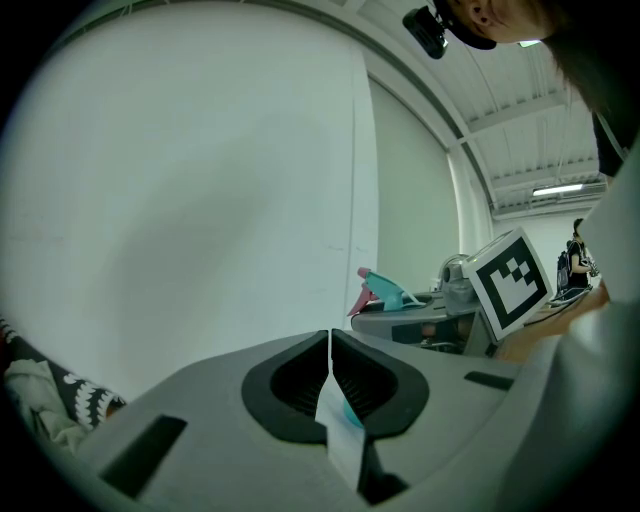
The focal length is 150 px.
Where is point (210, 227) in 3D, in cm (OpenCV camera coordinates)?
(-19.2, -4.9, 22.2)

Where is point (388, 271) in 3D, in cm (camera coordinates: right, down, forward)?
(30.8, 7.3, 67.3)

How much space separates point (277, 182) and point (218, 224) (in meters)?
0.139

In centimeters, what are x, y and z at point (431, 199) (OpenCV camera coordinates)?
(82.9, -43.2, 96.9)

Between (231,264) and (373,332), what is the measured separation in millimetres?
239

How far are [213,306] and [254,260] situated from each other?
0.109 m

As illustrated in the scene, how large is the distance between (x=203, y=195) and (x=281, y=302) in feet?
0.798

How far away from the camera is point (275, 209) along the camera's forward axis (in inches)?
10.87

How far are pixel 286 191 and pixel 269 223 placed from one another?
0.076 m

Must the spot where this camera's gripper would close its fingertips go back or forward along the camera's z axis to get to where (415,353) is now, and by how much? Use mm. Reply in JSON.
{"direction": "back", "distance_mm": 48}

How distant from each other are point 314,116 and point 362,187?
24.0 cm

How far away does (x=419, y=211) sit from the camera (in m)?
0.849

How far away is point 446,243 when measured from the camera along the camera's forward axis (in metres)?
1.083

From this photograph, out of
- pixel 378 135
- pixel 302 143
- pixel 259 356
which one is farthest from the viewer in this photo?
pixel 378 135

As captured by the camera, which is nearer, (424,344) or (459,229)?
(424,344)

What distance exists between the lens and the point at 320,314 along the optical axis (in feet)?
1.019

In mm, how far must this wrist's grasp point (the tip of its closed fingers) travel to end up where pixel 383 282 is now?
87

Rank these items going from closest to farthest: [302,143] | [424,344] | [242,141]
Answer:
[424,344], [242,141], [302,143]

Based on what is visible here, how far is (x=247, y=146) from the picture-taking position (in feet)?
0.819

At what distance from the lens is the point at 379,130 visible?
0.711 meters

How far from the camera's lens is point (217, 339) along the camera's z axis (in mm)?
217

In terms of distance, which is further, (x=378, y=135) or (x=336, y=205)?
(x=378, y=135)

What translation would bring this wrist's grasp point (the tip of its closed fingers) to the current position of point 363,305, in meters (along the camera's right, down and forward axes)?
(0.044, 0.010, 0.075)

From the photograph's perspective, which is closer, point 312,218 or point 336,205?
point 312,218

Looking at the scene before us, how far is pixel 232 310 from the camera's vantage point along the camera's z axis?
0.768 ft

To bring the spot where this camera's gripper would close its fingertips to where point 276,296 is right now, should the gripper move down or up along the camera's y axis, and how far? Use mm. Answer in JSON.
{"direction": "down", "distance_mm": 23}

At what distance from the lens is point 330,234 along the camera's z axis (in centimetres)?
32.9
